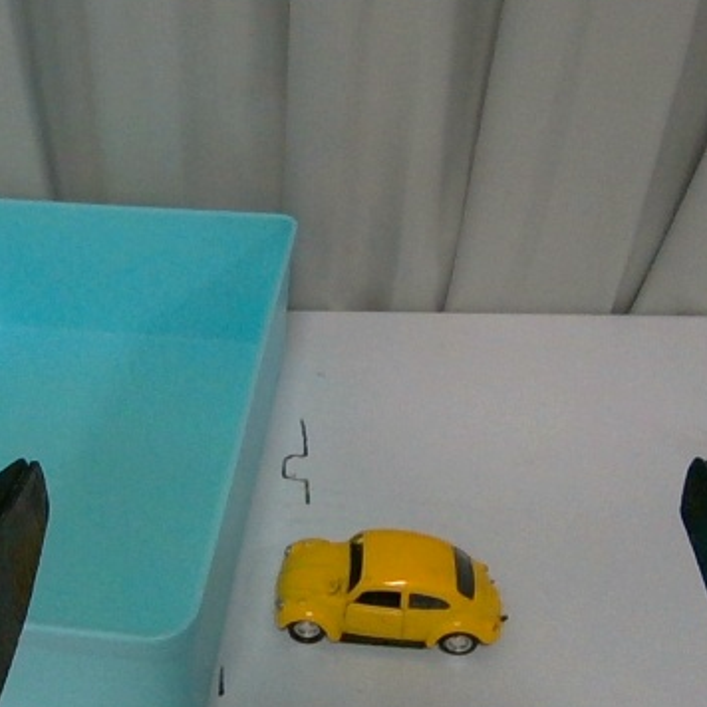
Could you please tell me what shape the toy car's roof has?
The roof has a rounded, dome-like shape.

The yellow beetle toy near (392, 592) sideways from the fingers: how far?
right: 0.041 m

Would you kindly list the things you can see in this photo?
There is a yellow toy car, a turquoise bin, a white tabletop with black marks, a pale grey curtain and two dark gripper tips.

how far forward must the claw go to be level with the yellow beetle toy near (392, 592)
0.163 m

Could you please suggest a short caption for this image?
Yellow toy car beside a turquoise bin

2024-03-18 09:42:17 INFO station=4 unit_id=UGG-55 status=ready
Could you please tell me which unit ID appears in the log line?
The unit ID in the log line is UGG-55.

